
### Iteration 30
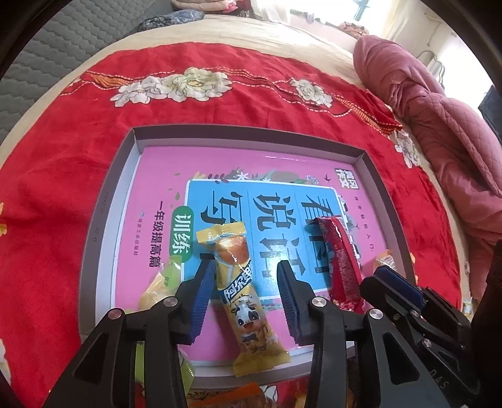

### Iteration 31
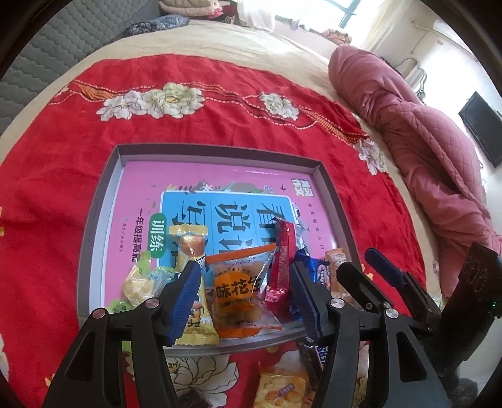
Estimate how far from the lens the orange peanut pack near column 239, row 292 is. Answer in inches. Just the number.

5.6

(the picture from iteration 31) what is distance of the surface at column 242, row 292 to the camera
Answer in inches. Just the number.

5.6

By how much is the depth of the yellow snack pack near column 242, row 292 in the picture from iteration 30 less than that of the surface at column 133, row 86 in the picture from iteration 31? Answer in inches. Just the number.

6.7

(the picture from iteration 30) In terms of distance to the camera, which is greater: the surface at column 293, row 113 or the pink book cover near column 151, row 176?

surface at column 293, row 113

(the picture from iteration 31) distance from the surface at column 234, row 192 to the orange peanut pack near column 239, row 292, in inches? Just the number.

5.4

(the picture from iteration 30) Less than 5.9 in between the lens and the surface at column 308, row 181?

no

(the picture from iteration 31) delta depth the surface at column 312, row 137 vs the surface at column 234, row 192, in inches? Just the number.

4.5

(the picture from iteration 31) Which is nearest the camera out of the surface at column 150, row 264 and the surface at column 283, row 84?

surface at column 150, row 264

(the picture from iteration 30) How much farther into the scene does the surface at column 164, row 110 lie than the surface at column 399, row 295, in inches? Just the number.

5.4

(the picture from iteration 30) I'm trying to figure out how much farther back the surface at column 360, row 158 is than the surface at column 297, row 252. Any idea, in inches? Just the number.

2.6

